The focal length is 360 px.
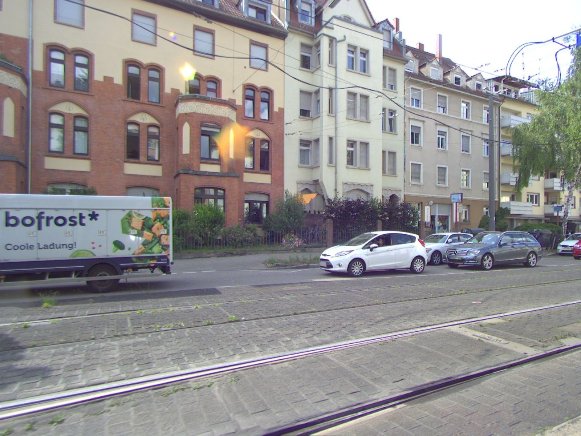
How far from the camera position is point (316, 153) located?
2606 centimetres

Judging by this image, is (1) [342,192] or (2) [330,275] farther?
(1) [342,192]

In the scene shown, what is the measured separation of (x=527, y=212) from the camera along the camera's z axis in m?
37.2

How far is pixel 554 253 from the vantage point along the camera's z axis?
18978 mm

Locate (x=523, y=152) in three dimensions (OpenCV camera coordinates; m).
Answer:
(17.18, -4.68, 25.39)

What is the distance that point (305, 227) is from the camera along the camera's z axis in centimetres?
2377

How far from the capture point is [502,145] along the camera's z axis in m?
35.6

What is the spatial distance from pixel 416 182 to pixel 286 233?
1576cm

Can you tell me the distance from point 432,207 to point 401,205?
1110 centimetres

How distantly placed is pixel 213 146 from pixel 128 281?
1709 centimetres

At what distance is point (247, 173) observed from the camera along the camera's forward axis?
24453 millimetres

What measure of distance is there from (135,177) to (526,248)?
2040 cm

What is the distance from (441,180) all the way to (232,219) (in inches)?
817

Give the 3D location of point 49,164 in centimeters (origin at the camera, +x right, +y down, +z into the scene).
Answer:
(-1271, -273, 1972)

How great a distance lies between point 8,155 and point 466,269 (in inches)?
791

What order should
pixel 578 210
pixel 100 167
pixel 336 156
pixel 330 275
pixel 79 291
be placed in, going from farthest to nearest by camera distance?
pixel 578 210
pixel 336 156
pixel 100 167
pixel 330 275
pixel 79 291

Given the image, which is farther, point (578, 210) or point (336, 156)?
point (578, 210)

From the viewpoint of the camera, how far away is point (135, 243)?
9.07m

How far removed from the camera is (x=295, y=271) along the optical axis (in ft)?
40.3

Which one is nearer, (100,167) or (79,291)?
(79,291)

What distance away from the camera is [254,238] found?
21.0m

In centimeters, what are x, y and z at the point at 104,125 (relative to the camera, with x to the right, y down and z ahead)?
(-1039, -499, 2072)

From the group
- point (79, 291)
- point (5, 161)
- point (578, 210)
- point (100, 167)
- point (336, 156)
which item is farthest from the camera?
point (578, 210)
